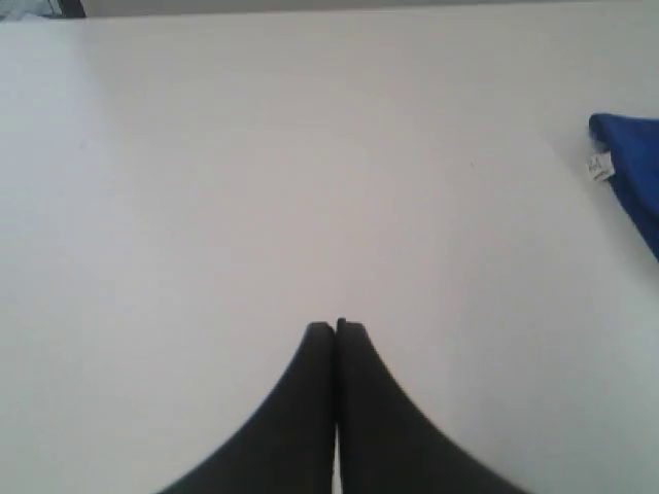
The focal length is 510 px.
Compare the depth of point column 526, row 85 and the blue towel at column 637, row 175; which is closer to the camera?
blue towel at column 637, row 175
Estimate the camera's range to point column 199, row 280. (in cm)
36.6
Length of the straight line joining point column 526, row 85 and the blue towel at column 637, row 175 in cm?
17.8
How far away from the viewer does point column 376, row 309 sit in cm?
34.2
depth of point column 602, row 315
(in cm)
33.3
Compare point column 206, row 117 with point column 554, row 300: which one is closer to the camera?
point column 554, row 300
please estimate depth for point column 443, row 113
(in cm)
50.7
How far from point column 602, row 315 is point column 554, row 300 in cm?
3.0
